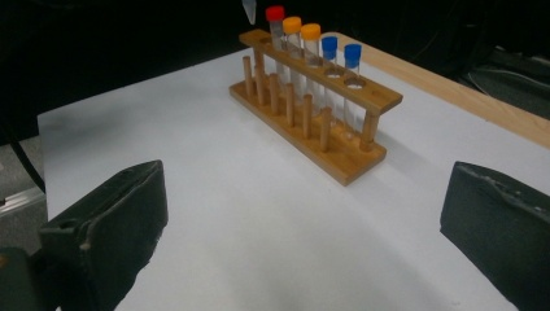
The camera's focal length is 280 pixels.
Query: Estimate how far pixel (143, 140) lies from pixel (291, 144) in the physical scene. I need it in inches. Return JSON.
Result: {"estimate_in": 7.7}
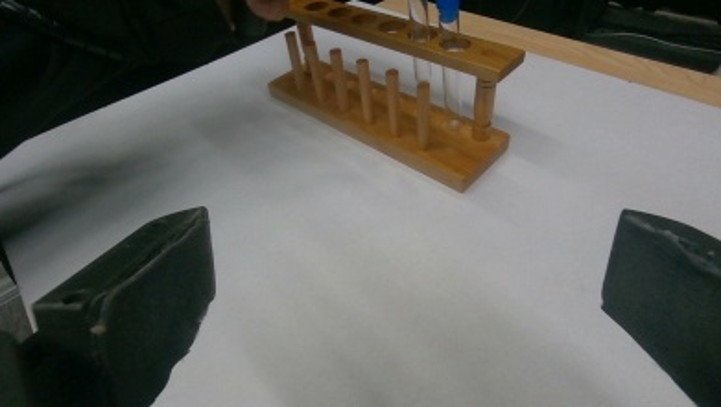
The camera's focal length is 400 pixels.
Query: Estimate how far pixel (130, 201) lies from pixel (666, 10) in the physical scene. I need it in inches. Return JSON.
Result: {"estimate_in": 88.7}
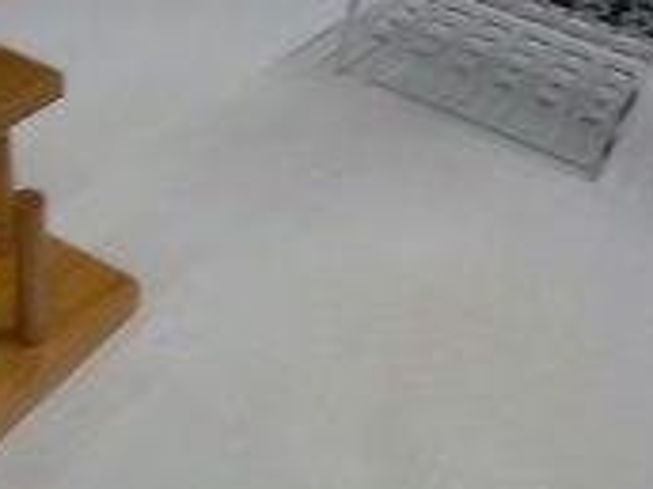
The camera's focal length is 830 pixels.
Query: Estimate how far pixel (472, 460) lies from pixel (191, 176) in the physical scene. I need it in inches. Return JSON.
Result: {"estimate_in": 7.0}
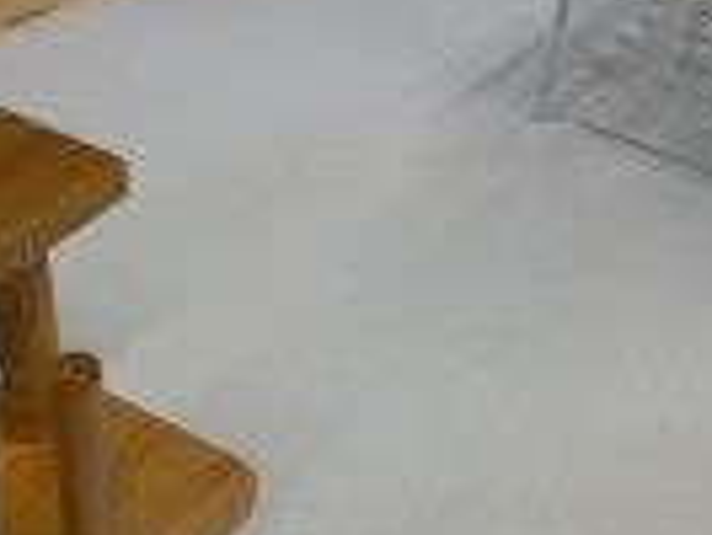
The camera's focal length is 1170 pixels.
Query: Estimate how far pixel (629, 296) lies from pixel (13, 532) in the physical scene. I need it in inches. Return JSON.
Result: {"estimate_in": 7.8}
